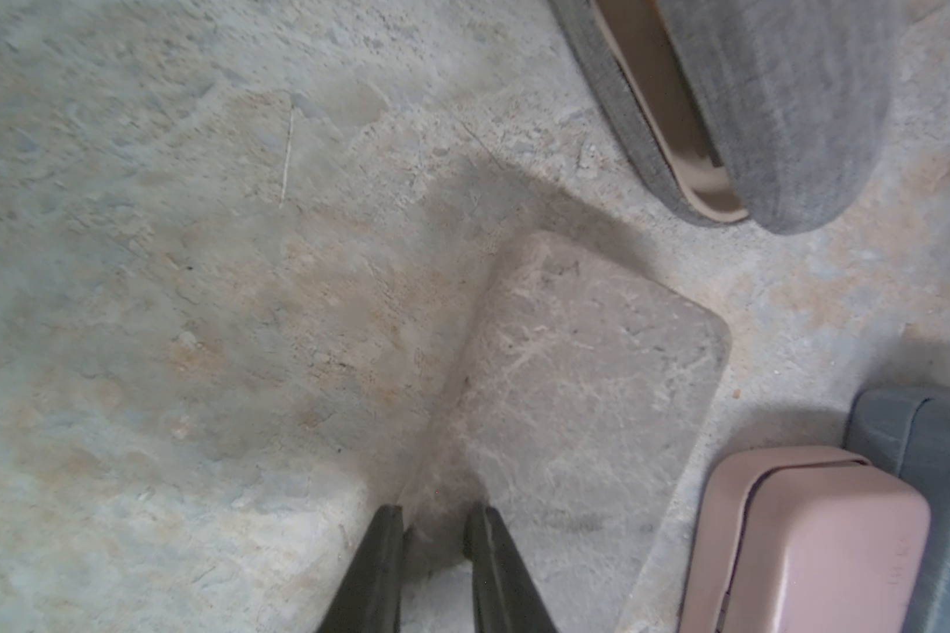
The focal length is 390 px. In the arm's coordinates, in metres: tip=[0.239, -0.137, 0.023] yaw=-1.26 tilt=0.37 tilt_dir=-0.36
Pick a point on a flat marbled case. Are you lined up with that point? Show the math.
Flat marbled case: pixel (583, 358)
Going straight down, the gripper lands at: (443, 521)
Gap right in the image: about 0.034 m
Gap up in the image: about 0.036 m
Image right, in the arm's axes = (cos(yaw), sin(yaw)) = (cos(-1.26), sin(-1.26)) = (0.306, -0.952)
Image up, in the arm's axes = (-sin(yaw), cos(yaw)) = (0.952, 0.306)
Move = gap right * image right + gap up * image up = 0.034 * (0.306, -0.952) + 0.036 * (0.952, 0.306) = (0.045, -0.021) m
Goal = tip + move = (0.239, -0.137) + (0.045, -0.021) = (0.284, -0.158) m
Length of the move = sqrt(0.045^2 + (-0.021)^2) = 0.050 m
Lined up (within 0.02 m)? 0.050 >= 0.02, so no
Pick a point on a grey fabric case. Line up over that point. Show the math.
Grey fabric case: pixel (777, 86)
Going straight down, the gripper lands at: (443, 521)
Gap right in the image: about 0.064 m
Gap up in the image: about 0.091 m
Image right, in the arm's axes = (cos(yaw), sin(yaw)) = (cos(-1.26), sin(-1.26)) = (0.306, -0.952)
Image up, in the arm's axes = (-sin(yaw), cos(yaw)) = (0.952, 0.306)
Move = gap right * image right + gap up * image up = 0.064 * (0.306, -0.952) + 0.091 * (0.952, 0.306) = (0.106, -0.033) m
Goal = tip + move = (0.239, -0.137) + (0.106, -0.033) = (0.345, -0.170) m
Length of the move = sqrt(0.106^2 + (-0.033)^2) = 0.111 m
Lined up before the move (within 0.02 m)? 0.111 >= 0.02, so no
